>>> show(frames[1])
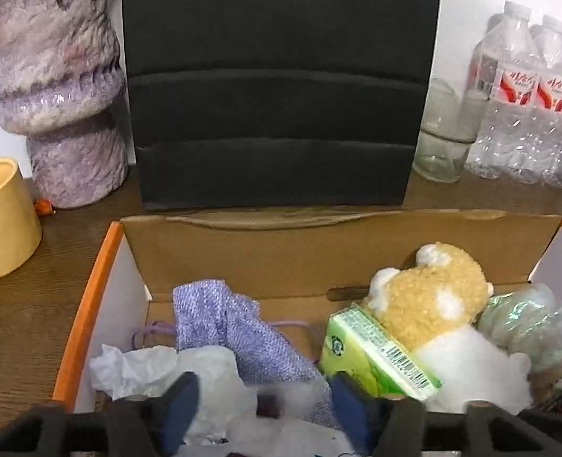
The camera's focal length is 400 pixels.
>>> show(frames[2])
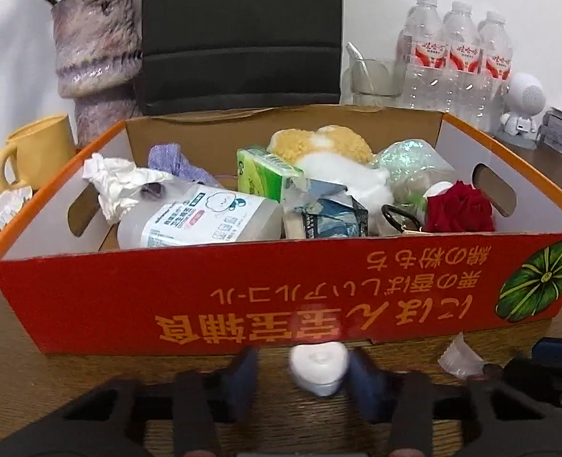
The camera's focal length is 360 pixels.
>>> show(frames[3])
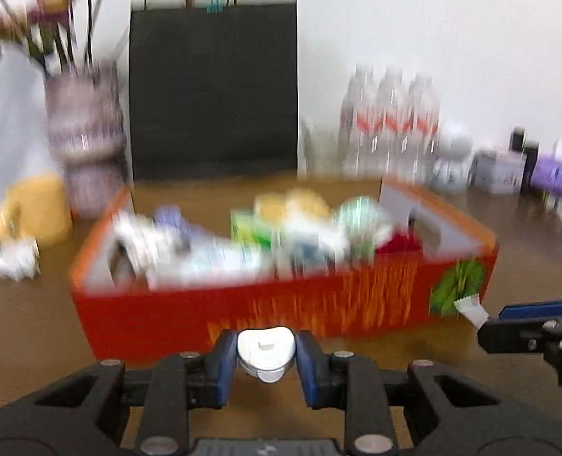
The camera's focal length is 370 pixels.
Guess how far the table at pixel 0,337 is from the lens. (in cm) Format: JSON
{"answer_cm": 25.5}
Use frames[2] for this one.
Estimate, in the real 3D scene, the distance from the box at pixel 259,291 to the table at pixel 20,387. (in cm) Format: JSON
{"answer_cm": 15.5}
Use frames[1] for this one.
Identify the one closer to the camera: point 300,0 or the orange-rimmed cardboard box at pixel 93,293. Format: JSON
{"answer": "orange-rimmed cardboard box at pixel 93,293"}
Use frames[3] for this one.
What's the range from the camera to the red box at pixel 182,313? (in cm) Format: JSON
{"answer_cm": 22.8}
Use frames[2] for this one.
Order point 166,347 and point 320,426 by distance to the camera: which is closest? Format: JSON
{"answer": "point 320,426"}
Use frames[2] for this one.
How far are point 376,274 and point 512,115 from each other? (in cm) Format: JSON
{"answer_cm": 56.9}
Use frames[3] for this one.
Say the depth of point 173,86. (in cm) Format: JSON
{"answer_cm": 49.9}
